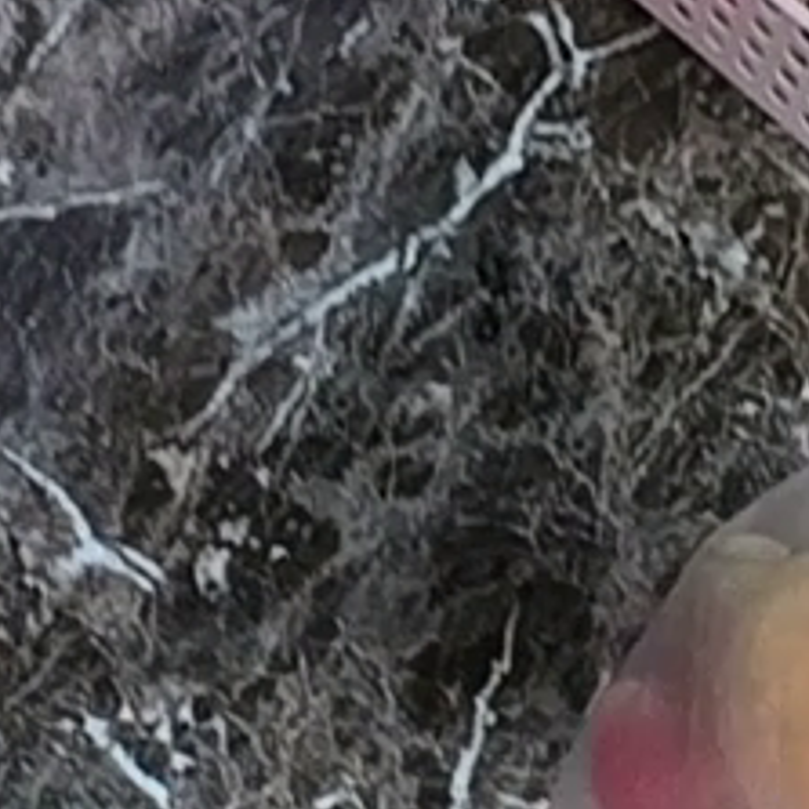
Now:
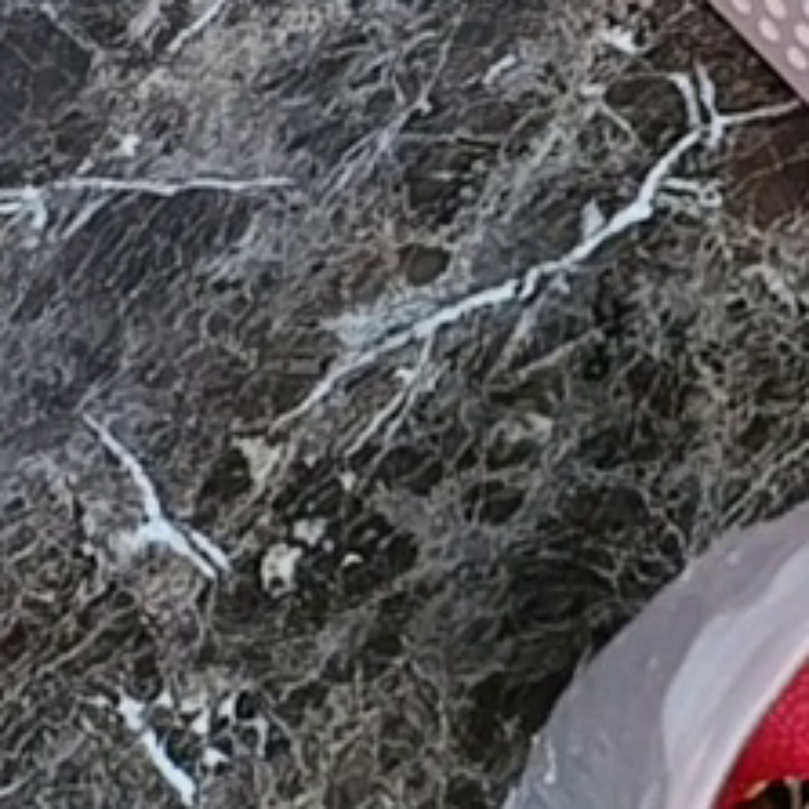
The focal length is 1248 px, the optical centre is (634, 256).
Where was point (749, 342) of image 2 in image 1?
[635, 281]
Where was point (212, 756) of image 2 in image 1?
[179, 761]
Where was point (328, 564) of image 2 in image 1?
[257, 560]
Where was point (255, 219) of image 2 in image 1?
[136, 228]
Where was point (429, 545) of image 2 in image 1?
[350, 528]
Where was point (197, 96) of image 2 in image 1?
[62, 111]
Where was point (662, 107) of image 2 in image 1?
[521, 51]
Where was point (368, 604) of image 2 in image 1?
[300, 593]
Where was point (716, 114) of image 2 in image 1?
[577, 50]
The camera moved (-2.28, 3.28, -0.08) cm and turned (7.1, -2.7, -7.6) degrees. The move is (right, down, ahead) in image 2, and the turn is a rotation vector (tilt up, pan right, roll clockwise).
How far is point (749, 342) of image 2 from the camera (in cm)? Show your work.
Match in image 1: (635, 281)
Lens distortion: small
With the camera's turn undone = (635, 281) rotated by (-7.1, 2.7, 7.6) degrees = (680, 440)
Shift in y = 440 - 342 = 98 px
Pixels from centre = 440 - 256 = 184 px
Depth = (focal length * move down - pixels from centre * move ahead) / shift = (1248 * 3.28 - 184 * (-0.08)) / 98 = (4093.44 - (-14.72)) / 98 = 4108.16 / 98 = 41.9 cm
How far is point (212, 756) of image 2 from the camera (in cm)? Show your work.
Match in image 1: (179, 761)
Lens distortion: too large to triangulate
Depth ~ 34.3 cm
